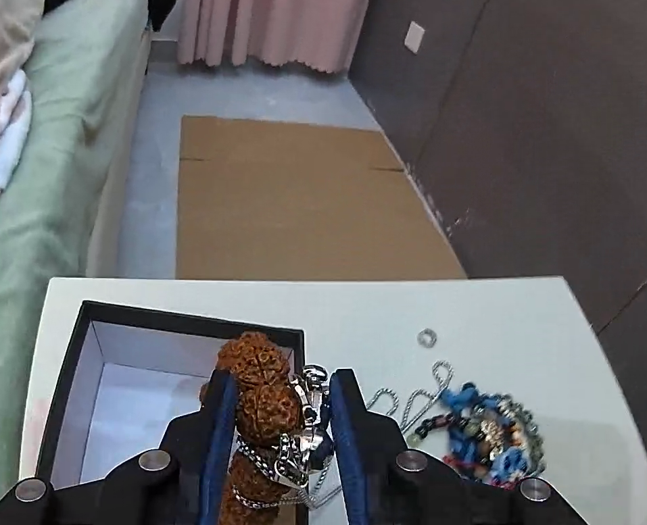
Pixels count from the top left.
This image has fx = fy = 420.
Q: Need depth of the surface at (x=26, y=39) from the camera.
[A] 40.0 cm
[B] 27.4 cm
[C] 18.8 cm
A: [A] 40.0 cm
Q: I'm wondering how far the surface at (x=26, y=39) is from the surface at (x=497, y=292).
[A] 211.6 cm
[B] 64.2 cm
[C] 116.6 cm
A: [B] 64.2 cm
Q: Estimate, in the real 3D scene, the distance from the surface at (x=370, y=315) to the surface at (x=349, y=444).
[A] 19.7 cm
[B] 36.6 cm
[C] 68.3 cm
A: [A] 19.7 cm
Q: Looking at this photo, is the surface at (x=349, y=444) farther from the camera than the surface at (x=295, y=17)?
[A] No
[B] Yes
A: [A] No
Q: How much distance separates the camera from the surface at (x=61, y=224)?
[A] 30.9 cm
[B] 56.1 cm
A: [A] 30.9 cm
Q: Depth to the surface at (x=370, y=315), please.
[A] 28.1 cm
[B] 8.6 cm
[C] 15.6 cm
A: [A] 28.1 cm
